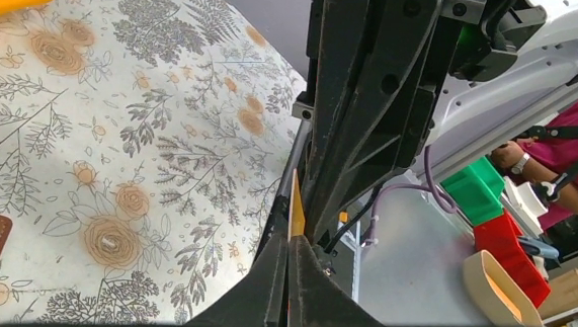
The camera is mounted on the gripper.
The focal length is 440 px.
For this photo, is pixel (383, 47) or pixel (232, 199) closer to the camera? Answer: pixel (383, 47)
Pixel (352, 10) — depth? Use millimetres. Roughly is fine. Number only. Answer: 196
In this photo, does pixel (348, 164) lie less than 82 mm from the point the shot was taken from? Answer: no
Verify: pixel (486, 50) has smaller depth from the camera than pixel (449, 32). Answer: no
